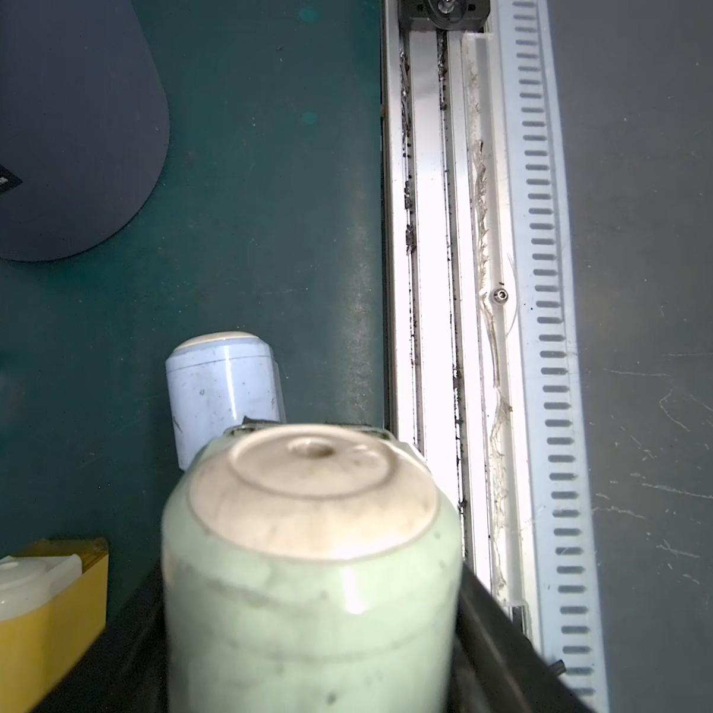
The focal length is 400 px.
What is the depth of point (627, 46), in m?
0.31
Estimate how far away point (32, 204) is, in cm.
22.1
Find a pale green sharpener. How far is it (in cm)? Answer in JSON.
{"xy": [315, 543], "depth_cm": 5.9}
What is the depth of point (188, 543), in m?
0.06
